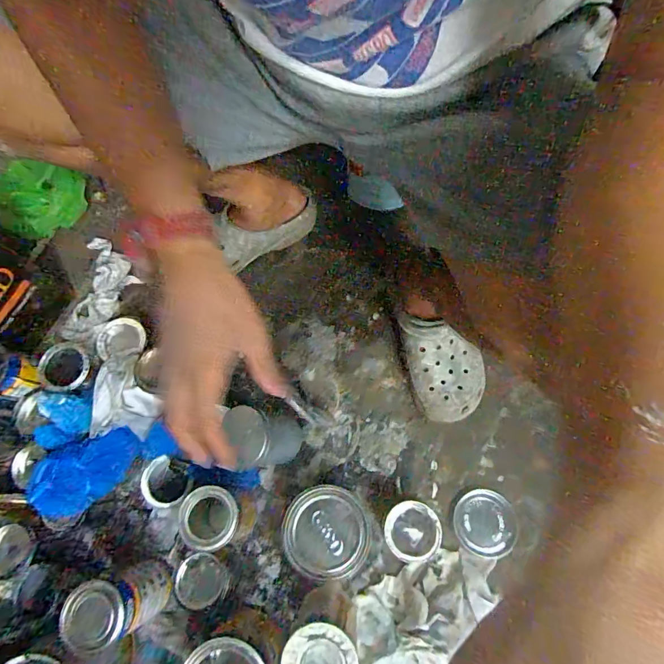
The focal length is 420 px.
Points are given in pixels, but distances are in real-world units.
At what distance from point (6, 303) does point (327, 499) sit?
1.819 ft

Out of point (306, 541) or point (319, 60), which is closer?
point (319, 60)

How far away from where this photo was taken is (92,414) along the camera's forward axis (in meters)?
0.577

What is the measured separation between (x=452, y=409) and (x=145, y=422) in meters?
0.454

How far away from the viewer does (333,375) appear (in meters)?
0.696

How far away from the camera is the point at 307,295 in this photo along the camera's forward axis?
28.94 inches

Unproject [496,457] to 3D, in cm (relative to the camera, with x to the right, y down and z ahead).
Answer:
(25.0, 19.0, 63.7)

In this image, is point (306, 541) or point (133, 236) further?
point (133, 236)

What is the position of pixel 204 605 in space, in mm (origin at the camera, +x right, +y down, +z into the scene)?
(-161, 346, 531)

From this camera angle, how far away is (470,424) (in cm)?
65.7

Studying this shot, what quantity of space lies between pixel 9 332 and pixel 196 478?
373 mm

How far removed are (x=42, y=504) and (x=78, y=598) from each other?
129 mm

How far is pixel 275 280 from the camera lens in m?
0.731

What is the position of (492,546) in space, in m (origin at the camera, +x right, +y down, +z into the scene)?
(0.228, 0.303, 0.594)

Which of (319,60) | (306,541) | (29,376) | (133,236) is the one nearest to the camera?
(319,60)

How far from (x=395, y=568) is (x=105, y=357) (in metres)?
0.525

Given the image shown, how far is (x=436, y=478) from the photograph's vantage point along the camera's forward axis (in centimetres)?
63.8

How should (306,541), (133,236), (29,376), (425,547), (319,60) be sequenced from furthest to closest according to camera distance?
(133,236) → (29,376) → (425,547) → (306,541) → (319,60)

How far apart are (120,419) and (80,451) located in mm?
61

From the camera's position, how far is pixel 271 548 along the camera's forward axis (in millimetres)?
616

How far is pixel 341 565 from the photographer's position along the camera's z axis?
0.494 meters

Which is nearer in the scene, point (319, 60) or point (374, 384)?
point (319, 60)

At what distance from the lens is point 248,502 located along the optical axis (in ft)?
2.052
